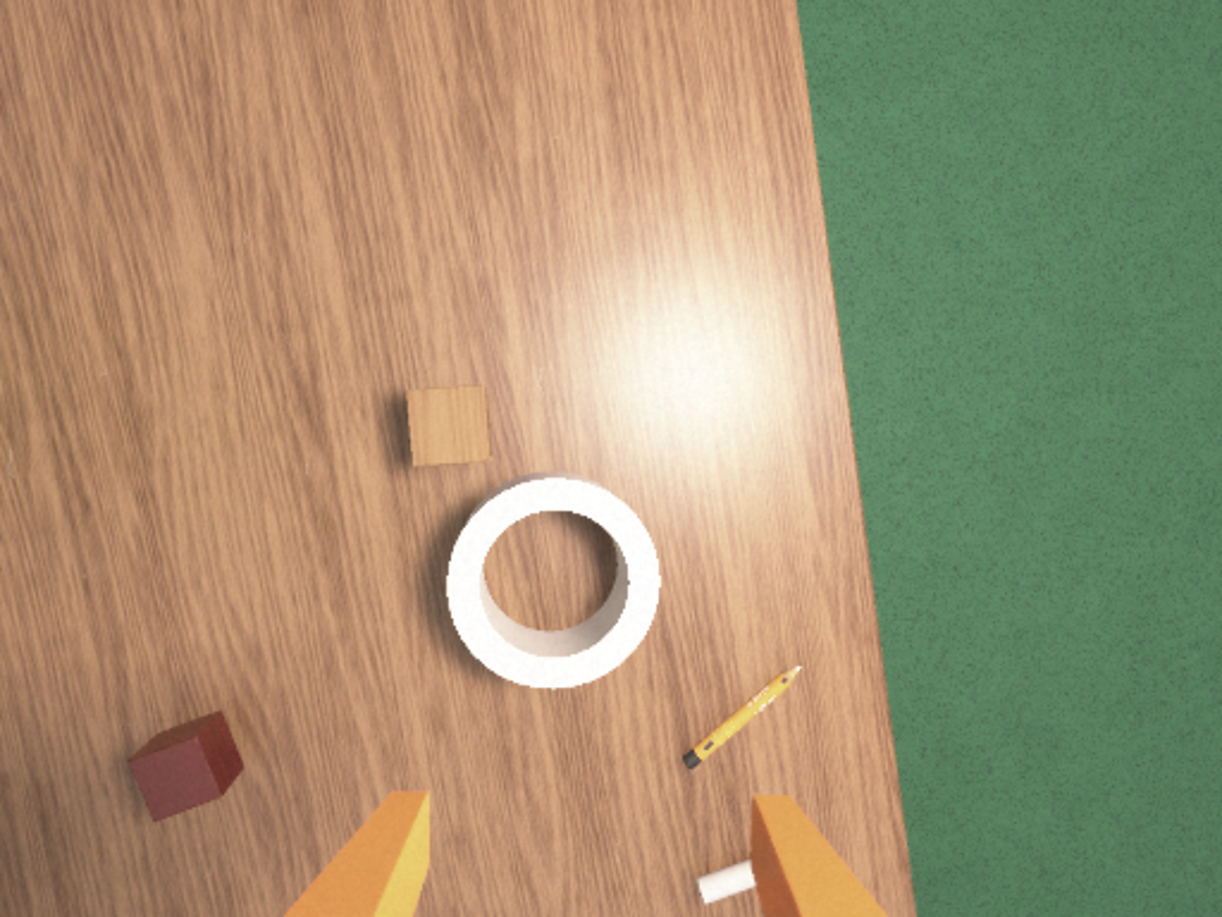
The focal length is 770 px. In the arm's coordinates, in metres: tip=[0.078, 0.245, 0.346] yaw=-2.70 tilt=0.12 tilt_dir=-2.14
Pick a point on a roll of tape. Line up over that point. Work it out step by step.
Roll of tape: at (574, 643)
Spot straight below the gripper: (541, 543)
Error right in the picture ≈ 0.018 m
Error up in the picture ≈ -0.049 m
Picture right, in the arm's axes = (cos(yaw), sin(yaw)) = (cos(-2.70), sin(-2.70)) = (-0.904, -0.427)
Picture up, in the arm's axes = (-sin(yaw), cos(yaw)) = (0.427, -0.904)
Move = error right × picture right + error up × picture up = 0.018 × (-0.904, -0.427) + (-0.049) × (0.427, -0.904) = (-0.037, 0.037) m
Goal = tip + move = (0.078, 0.245) + (-0.037, 0.037) = (0.041, 0.282) m
Length of the move = √((-0.037)² + 0.037²) = 0.052 m
Lined up to begin with (within 0.02 m)? 0.052 ≥ 0.02, so no
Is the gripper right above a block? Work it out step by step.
Block: at (449, 426)
Spot straight below the gripper: (541, 543)
Error right in the picture ≈ -0.048 m
Error up in the picture ≈ 0.066 m
Picture right, in the arm's axes = (cos(yaw), sin(yaw)) = (cos(-2.70), sin(-2.70)) = (-0.904, -0.427)
Picture up, in the arm's axes = (-sin(yaw), cos(yaw)) = (0.427, -0.904)
Move = error right × picture right + error up × picture up = -0.048 × (-0.904, -0.427) + 0.066 × (0.427, -0.904) = (0.072, -0.039) m
Goal = tip + move = (0.078, 0.245) + (0.072, -0.039) = (0.150, 0.206) m
Length of the move = √(0.072² + (-0.039)²) = 0.082 m
Lined up (within 0.02 m)? 0.082 ≥ 0.02, so no
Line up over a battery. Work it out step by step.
Battery: at (726, 882)
Spot straight below the gripper: (541, 543)
Error right in the picture ≈ 0.109 m
Error up in the picture ≈ -0.197 m
Picture right, in the arm's axes = (cos(yaw), sin(yaw)) = (cos(-2.70), sin(-2.70)) = (-0.904, -0.427)
Picture up, in the arm's axes = (-sin(yaw), cos(yaw)) = (0.427, -0.904)
Move = error right × picture right + error up × picture up = 0.109 × (-0.904, -0.427) + (-0.197) × (0.427, -0.904) = (-0.183, 0.132) m
Goal = tip + move = (0.078, 0.245) + (-0.183, 0.132) = (-0.105, 0.377) m
Length of the move = √((-0.183)² + 0.132²) = 0.226 m
Lined up to begin with (within 0.02 m)? 0.226 ≥ 0.02, so no
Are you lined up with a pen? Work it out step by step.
Pen: at (738, 717)
Spot straight below the gripper: (541, 543)
Error right in the picture ≈ 0.115 m
Error up in the picture ≈ -0.101 m
Picture right, in the arm's axes = (cos(yaw), sin(yaw)) = (cos(-2.70), sin(-2.70)) = (-0.904, -0.427)
Picture up, in the arm's axes = (-sin(yaw), cos(yaw)) = (0.427, -0.904)
Move = error right × picture right + error up × picture up = 0.115 × (-0.904, -0.427) + (-0.101) × (0.427, -0.904) = (-0.147, 0.042) m
Goal = tip + move = (0.078, 0.245) + (-0.147, 0.042) = (-0.069, 0.287) m
Length of the move = √((-0.147)² + 0.042²) = 0.153 m
Lined up (within 0.02 m)? 0.153 ≥ 0.02, so no
